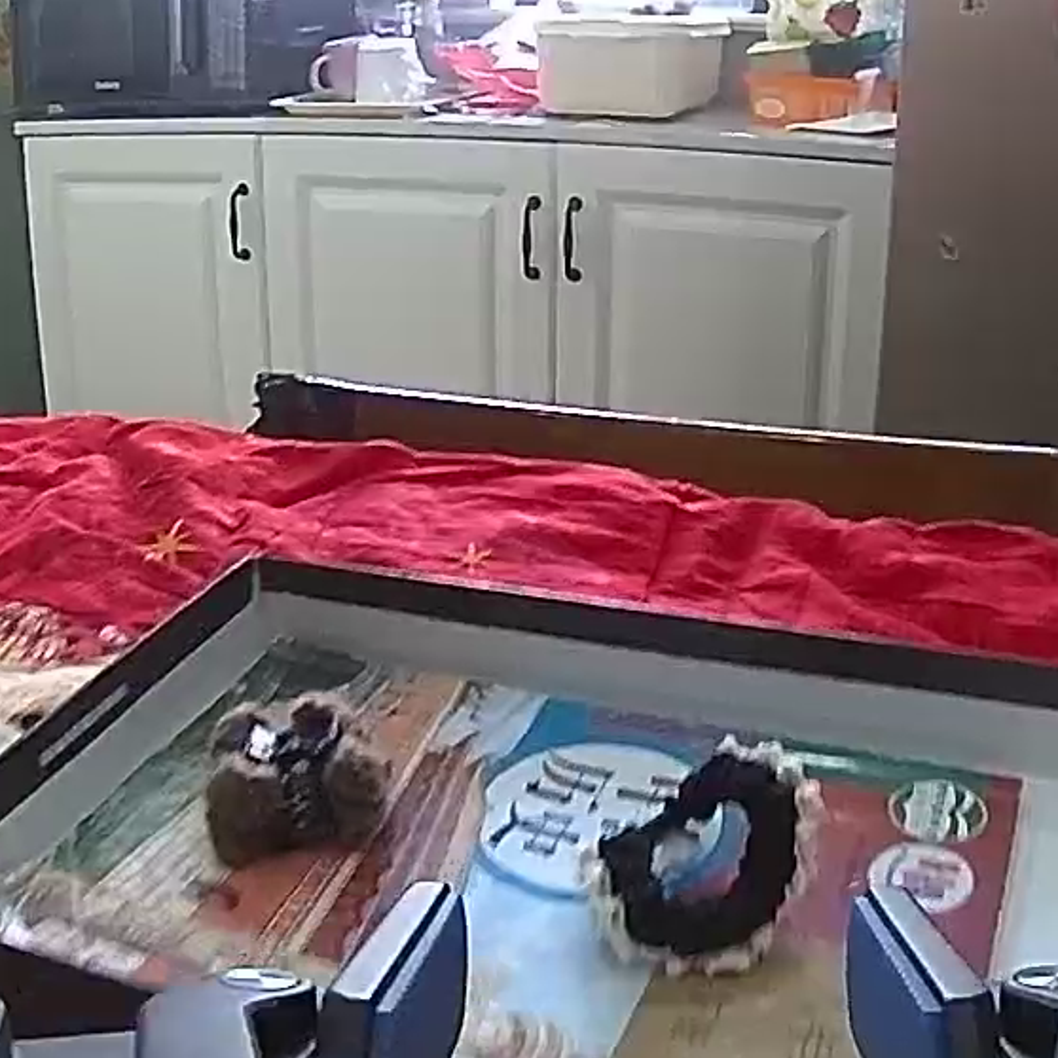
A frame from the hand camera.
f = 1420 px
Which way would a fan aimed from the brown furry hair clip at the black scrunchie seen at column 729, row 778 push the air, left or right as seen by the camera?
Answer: Right.
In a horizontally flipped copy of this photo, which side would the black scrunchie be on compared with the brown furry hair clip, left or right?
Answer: Left.
